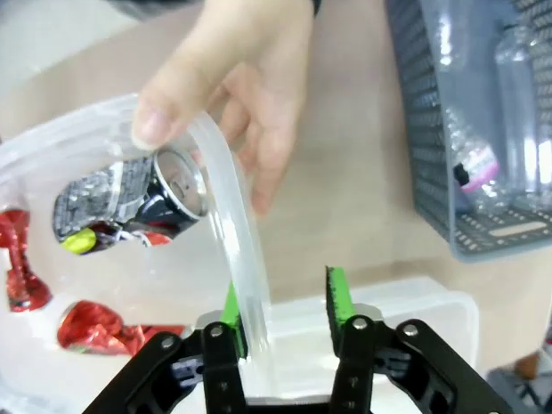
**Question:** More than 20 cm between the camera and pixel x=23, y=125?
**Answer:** Yes.

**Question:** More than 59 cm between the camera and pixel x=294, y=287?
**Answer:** No.

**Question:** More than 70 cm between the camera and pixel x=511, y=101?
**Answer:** No.

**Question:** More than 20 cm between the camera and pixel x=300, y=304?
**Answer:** Yes.

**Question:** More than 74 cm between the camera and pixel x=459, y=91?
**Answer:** No.

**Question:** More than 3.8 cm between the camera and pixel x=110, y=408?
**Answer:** Yes.

